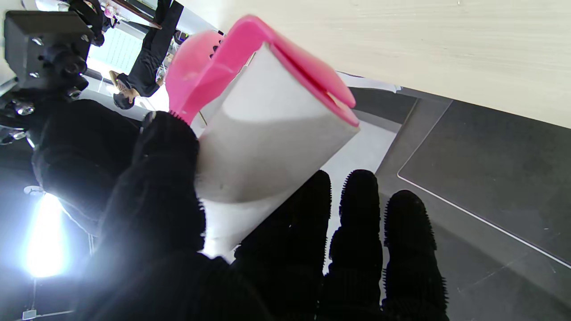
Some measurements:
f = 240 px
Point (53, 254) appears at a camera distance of 252.3 cm.
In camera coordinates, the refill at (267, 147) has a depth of 9.2 cm.
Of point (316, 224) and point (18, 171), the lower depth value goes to point (316, 224).
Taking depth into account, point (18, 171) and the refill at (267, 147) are 422.8 cm apart.
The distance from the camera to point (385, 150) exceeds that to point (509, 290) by 18.6 cm.
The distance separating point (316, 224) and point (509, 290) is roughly 39.1 cm.
